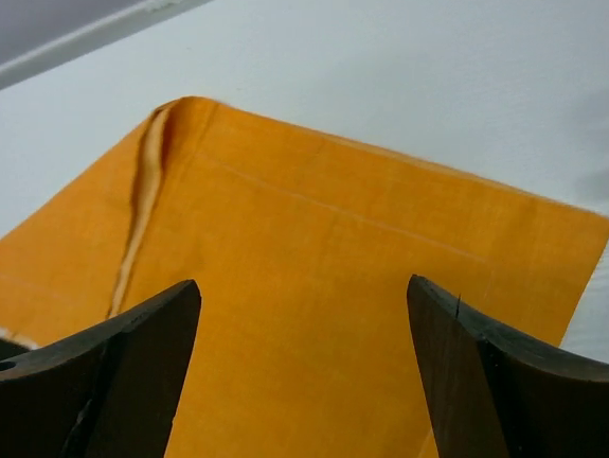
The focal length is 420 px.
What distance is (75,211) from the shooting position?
1.297ft

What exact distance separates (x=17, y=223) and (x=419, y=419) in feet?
1.386

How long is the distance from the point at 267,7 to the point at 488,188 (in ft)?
0.751

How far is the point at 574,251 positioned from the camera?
233mm

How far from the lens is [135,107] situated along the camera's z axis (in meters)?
0.386

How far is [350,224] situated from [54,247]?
11.50 inches

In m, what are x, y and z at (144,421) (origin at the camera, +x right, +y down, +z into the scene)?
(-0.039, 0.047, 0.103)

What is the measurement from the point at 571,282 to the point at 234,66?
290 millimetres

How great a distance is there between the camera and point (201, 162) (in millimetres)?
344

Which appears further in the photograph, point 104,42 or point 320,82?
point 104,42

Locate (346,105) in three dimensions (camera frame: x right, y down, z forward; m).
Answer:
(0.031, -0.089, 0.302)

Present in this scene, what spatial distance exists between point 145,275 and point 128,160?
0.105m

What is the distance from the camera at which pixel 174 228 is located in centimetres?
34.6

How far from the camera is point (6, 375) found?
0.069 meters

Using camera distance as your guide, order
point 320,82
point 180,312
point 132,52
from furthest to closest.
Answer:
1. point 132,52
2. point 320,82
3. point 180,312

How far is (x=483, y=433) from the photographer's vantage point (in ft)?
0.267

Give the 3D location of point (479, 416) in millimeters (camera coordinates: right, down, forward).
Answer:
(36, 38, 84)

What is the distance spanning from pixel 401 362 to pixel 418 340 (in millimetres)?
138

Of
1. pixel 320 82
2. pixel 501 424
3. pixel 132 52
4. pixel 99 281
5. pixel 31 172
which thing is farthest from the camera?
pixel 31 172

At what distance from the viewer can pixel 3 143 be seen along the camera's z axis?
1.506 feet

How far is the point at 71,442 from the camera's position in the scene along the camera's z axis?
73mm

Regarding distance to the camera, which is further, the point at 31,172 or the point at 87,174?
the point at 31,172

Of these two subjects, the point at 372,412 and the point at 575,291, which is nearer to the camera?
the point at 575,291
